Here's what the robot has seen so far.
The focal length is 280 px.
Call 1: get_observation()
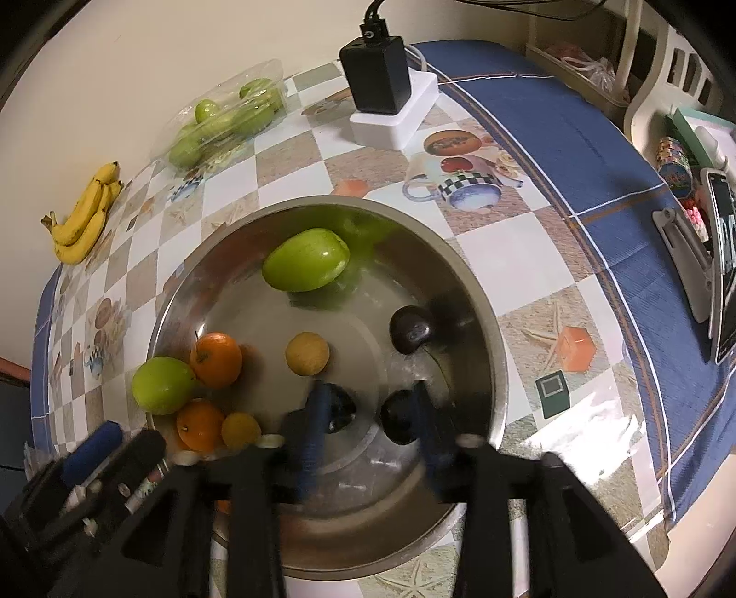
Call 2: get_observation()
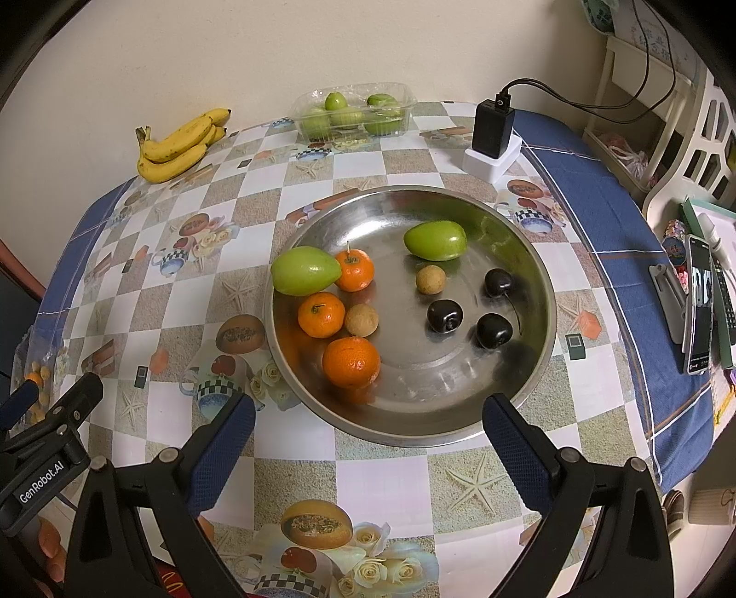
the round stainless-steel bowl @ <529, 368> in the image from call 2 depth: 18 centimeters
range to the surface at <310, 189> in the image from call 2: 32 centimeters
